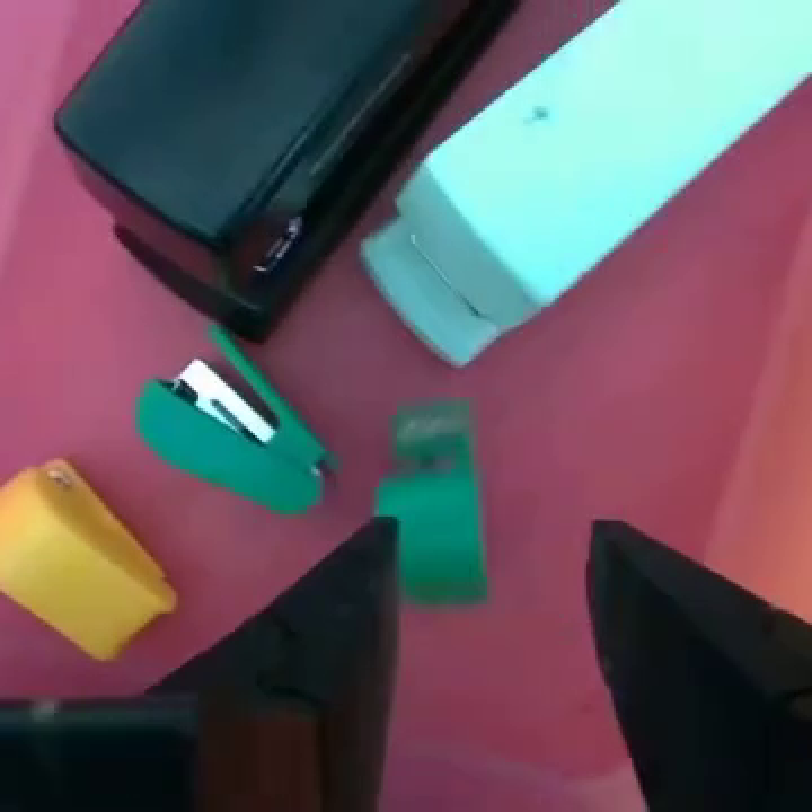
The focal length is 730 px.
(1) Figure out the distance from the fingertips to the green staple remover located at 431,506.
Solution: Around 1.7 centimeters
